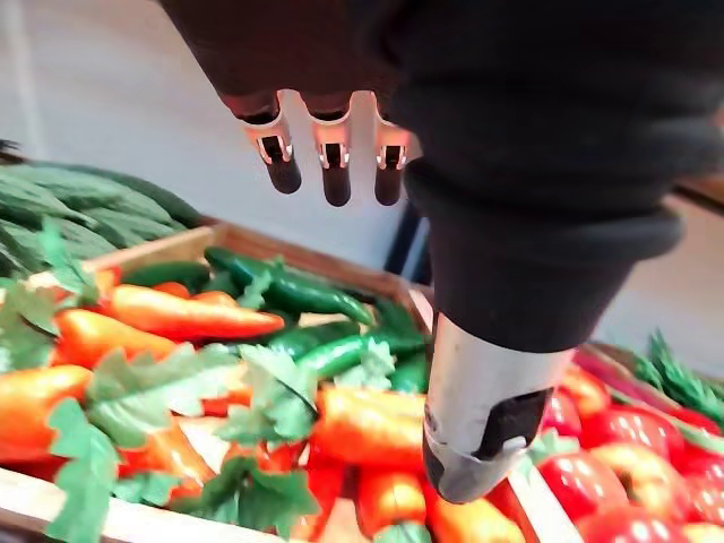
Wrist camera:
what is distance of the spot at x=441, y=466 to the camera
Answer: About 8.7 cm.
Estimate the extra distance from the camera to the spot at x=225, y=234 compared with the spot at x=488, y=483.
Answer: Looks like 43.0 cm.
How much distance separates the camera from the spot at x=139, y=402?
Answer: It's 16.5 cm away.
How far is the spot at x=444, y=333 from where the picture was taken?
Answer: 7.6 cm or so.
